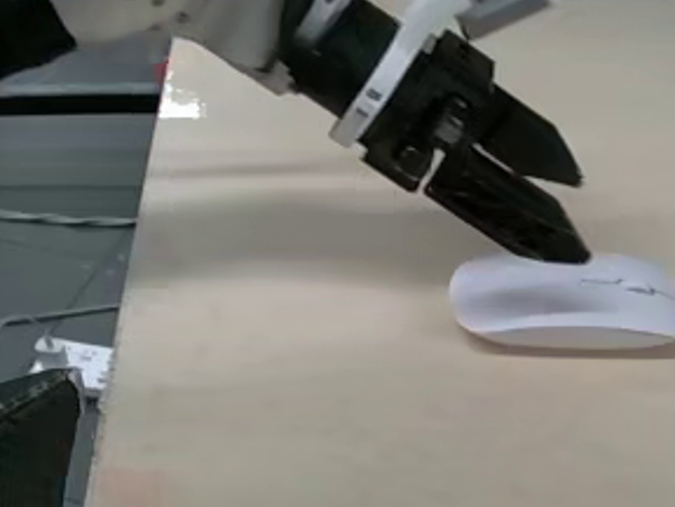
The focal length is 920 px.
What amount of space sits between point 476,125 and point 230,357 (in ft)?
0.48

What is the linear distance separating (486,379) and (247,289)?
0.11 metres

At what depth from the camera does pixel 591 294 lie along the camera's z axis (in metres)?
0.41

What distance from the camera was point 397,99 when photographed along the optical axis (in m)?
0.39

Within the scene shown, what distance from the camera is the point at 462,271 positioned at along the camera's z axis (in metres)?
0.41

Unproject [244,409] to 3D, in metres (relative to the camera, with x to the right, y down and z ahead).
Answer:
(-0.036, 0.060, 0.351)

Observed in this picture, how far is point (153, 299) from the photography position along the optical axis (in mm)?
395

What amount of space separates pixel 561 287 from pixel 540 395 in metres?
0.06

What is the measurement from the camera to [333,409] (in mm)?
354

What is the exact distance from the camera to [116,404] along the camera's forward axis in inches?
13.69

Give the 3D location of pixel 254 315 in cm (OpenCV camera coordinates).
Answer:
(-3.6, 2.7, 39.1)

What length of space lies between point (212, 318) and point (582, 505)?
6.55 inches

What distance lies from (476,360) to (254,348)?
3.60 inches

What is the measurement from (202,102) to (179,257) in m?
0.16

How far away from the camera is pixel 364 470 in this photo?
0.33 metres

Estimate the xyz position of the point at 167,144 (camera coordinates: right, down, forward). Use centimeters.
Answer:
(-9.2, -5.7, 49.9)

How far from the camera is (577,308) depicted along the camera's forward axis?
39.6 centimetres

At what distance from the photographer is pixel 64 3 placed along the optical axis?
36.2 centimetres
